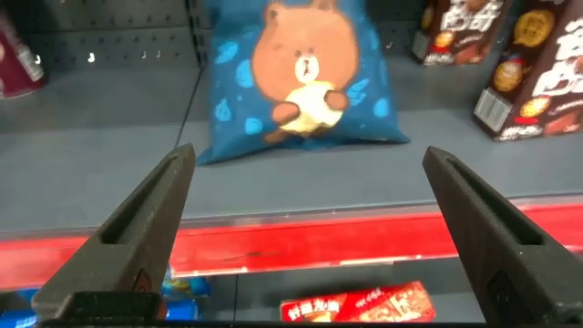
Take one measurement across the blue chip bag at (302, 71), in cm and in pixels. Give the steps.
Physical span ~ 15.1 cm
Opposite edges: (212, 82), (385, 62)
Span in pixels = sqrt((385 - 212)**2 + (82 - 62)**2) = 174 px
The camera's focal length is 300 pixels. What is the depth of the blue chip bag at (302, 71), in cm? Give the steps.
Distance from the camera = focal length * physical span / span in pixels = 300 * 15.1 / 174 = 26.0 cm
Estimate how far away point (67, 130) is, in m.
0.322
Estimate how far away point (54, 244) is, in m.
0.229
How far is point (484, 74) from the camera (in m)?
0.398
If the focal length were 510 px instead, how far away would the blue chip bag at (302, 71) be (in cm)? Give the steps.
Distance from the camera = focal length * physical span / span in pixels = 510 * 15.1 / 174 = 44.3 cm
